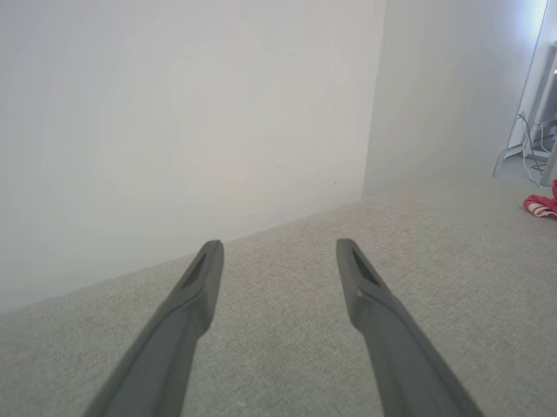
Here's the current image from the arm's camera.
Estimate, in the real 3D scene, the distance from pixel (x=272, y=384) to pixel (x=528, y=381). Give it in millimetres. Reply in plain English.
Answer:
In the real scene, pixel (x=272, y=384) and pixel (x=528, y=381) are separated by 156 millimetres, point to point.
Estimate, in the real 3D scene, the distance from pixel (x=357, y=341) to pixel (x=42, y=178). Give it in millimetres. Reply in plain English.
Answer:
In the real scene, pixel (x=357, y=341) and pixel (x=42, y=178) are separated by 412 millimetres, point to point.
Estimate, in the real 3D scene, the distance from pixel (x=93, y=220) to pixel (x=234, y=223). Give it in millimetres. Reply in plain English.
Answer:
In the real scene, pixel (x=93, y=220) and pixel (x=234, y=223) are separated by 226 millimetres, point to point.
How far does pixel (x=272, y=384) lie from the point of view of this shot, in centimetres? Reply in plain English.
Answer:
From where the picture was taken, pixel (x=272, y=384) is about 17.2 centimetres away.
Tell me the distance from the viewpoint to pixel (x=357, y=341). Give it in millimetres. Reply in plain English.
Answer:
In this image, the depth of pixel (x=357, y=341) is roughly 194 millimetres.
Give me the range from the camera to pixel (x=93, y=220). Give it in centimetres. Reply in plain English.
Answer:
Pixel (x=93, y=220) lies at roughly 40.6 centimetres from the camera.
